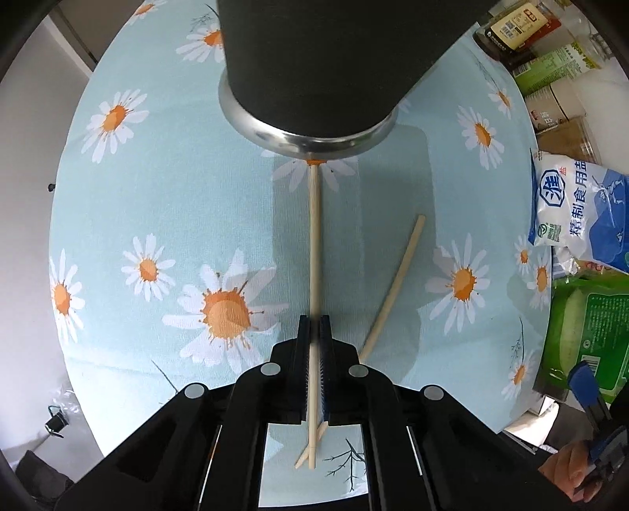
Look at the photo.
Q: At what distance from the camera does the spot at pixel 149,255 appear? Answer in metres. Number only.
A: 0.113
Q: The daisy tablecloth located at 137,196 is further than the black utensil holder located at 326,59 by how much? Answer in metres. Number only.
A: 0.050
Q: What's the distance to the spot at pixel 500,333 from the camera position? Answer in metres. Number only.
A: 0.160
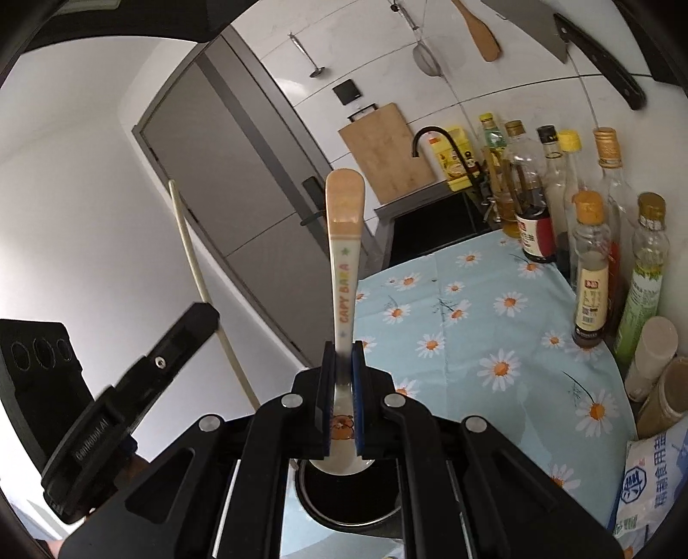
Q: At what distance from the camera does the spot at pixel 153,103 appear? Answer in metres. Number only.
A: 0.951
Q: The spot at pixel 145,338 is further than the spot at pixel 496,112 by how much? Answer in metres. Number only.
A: 0.572
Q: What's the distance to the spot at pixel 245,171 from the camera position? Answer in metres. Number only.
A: 1.154
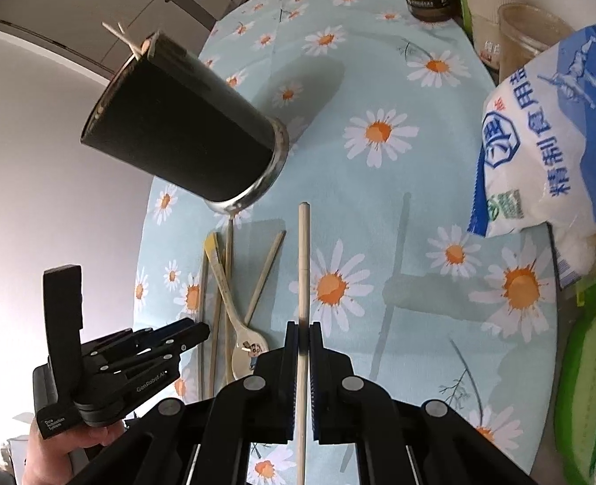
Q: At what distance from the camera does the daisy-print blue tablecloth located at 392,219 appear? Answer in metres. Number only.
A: 0.183
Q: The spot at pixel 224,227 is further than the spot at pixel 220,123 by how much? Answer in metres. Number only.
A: 0.077
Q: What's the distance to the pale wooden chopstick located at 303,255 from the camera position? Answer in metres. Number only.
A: 0.128
